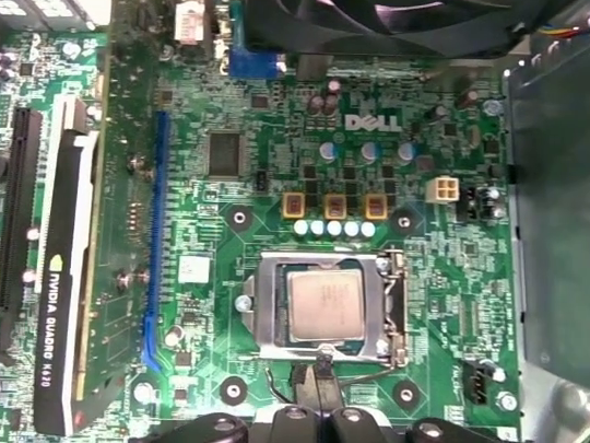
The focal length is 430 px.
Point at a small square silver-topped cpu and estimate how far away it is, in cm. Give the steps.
Pixel: (325, 298)
Opposite edges: (289, 306), (363, 304)
Size in the image = sqrt((363 - 289)^2 + (306 - 304)^2) = 74 px
True size: about 3.2 cm
Depth = focal length * true size / size in the image = 430 * 3.2 / 74 = 18.6 cm
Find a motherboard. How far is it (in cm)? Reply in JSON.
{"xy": [199, 230], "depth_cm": 19.6}
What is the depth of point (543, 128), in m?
0.191
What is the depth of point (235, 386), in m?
0.188
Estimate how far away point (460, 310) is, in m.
0.195
